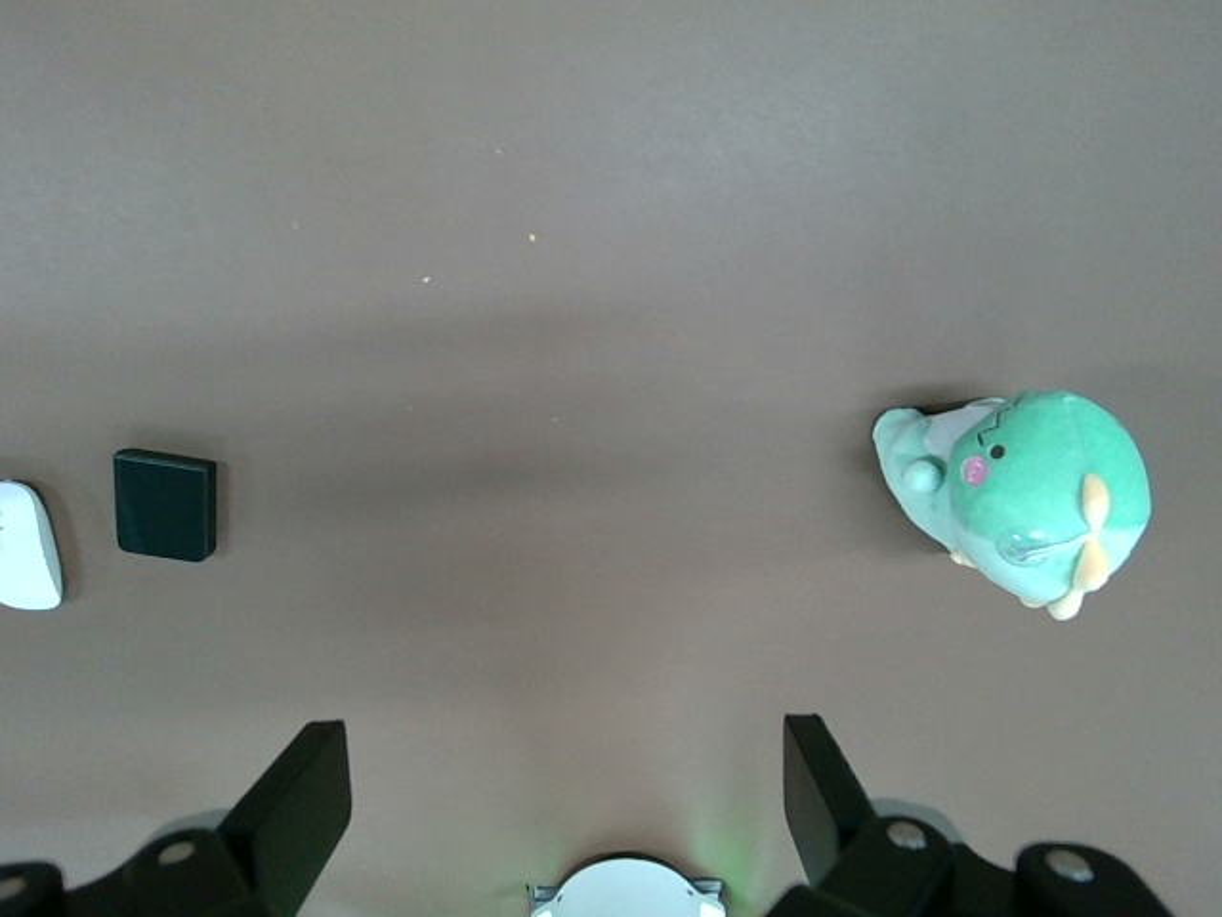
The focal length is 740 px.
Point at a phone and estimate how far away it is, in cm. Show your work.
Position in the image: (165, 505)
Edge pixels: (115, 505), (216, 505)
Size in the image = 216 - 115 = 101 px
Actual size: about 7.9 cm
Depth = focal length * actual size / size in the image = 740 * 7.9 / 101 = 57.9 cm
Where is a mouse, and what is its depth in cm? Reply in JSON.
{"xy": [25, 543], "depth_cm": 58.9}
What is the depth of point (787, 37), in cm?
48.3
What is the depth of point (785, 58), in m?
0.487
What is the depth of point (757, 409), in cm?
56.3
